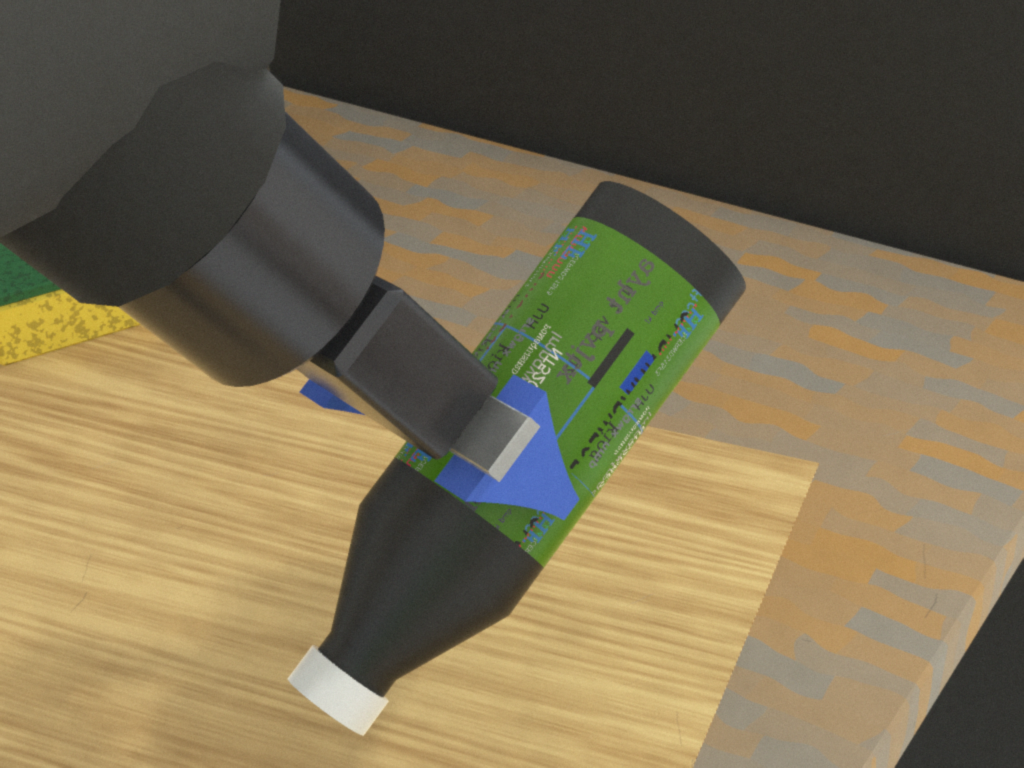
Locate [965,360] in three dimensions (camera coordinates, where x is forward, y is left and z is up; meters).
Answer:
(0.811, -0.221, 0.011)

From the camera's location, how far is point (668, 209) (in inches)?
20.50

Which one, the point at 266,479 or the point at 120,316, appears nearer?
the point at 266,479

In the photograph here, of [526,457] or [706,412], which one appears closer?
[526,457]

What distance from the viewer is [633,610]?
25.46 inches

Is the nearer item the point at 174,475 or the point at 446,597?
the point at 446,597

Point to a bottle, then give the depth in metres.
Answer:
(602, 391), 0.515 metres

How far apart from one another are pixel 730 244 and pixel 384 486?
43.9 cm

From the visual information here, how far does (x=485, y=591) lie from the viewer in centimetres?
51.0

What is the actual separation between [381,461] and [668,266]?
24.9cm

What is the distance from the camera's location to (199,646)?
62.7cm

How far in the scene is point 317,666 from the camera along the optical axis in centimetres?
51.6

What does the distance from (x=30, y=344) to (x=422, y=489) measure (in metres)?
0.358

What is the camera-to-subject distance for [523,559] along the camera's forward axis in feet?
1.690

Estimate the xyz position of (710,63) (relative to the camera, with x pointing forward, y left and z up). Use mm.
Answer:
(937, -112, 180)

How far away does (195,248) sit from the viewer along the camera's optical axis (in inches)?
15.96

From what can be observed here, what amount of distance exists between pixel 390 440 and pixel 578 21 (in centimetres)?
34.0

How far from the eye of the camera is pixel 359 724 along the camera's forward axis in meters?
0.517
